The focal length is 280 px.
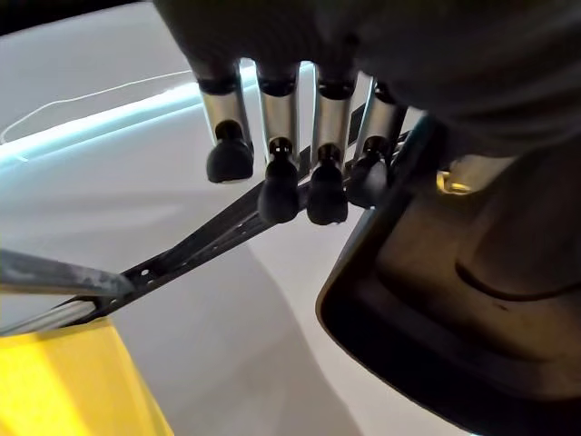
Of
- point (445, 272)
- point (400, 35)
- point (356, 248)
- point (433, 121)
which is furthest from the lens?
point (445, 272)

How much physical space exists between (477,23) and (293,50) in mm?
42

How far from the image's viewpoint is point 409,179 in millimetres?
96

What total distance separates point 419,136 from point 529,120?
0.104 ft

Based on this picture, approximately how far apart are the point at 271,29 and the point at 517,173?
0.166 meters

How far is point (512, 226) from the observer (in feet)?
0.423

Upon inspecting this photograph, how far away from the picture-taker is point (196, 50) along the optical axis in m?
0.074

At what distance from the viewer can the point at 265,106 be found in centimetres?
10.3

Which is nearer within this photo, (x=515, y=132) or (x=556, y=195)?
(x=515, y=132)

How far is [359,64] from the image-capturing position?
0.063 meters

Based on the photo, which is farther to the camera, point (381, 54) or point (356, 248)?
point (356, 248)

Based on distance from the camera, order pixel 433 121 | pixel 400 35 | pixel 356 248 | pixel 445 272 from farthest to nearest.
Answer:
1. pixel 445 272
2. pixel 356 248
3. pixel 433 121
4. pixel 400 35

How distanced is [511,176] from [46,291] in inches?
9.54

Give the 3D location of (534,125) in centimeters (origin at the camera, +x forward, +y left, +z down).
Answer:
(5.8, -4.8, -2.2)

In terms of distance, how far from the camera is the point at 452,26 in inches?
1.61

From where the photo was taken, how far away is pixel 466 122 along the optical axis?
64mm

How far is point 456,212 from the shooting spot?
0.431 ft

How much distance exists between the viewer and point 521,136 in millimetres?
64

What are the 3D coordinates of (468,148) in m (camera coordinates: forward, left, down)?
(0.083, -0.050, -0.025)

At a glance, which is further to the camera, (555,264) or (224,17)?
(555,264)

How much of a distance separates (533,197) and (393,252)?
9.2 cm

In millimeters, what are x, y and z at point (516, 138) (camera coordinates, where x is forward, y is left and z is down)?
(65, -51, -22)

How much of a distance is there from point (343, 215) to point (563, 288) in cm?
14.1
